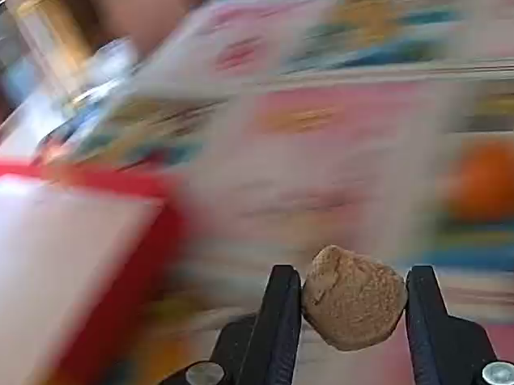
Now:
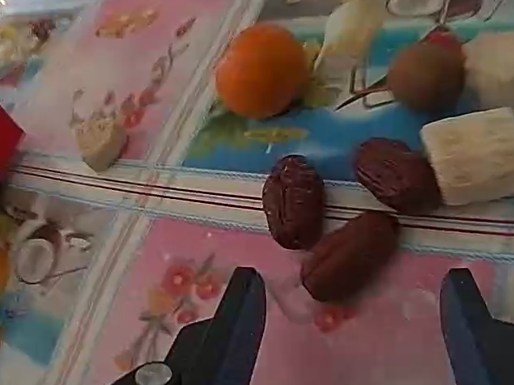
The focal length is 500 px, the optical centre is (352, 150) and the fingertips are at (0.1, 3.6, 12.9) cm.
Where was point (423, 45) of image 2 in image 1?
out of view
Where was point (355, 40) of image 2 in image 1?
out of view
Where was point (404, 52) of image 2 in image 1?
out of view
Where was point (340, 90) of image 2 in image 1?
out of view
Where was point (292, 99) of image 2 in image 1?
[513, 206]
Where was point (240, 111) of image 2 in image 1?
[468, 217]
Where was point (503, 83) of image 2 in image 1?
out of view
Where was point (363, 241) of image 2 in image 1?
out of view
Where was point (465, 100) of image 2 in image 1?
out of view
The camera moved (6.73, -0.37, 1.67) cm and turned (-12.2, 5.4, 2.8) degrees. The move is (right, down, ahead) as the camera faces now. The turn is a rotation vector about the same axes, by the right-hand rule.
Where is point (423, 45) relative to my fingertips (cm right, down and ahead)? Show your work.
In image 1: out of view, so can't triangulate
Depth ≈ 15.3 cm
Right of the camera = (x − centre x) × depth ÷ focal length = (423 − 352) × 15.3 ÷ 500 = 2.2 cm
Down from the camera = (y − centre y) × depth ÷ focal length = (45 − 150) × 15.3 ÷ 500 = -3.2 cm
Offset = (right, down, depth) − fingertips = (2.2, -3.2, 15.3) − (0.1, 3.6, 12.9) = (2.1, -6.8, 2.4) cm
Is that point where the fingertips would close? no
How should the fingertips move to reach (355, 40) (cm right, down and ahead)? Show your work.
In image 1: out of view, so can't triangulate
Depth ≈ 19.3 cm
Right of the camera = (x − centre x) × depth ÷ focal length = (355 − 352) × 19.3 ÷ 500 = 0.1 cm
Down from the camera = (y − centre y) × depth ÷ focal length = (40 − 150) × 19.3 ÷ 500 = -4.2 cm
Offset = (right, down, depth) − fingertips = (0.1, -4.2, 19.3) − (0.1, 3.6, 12.9) = (0.0, -7.8, 6.4) cm
Is that point where the fingertips would close? no
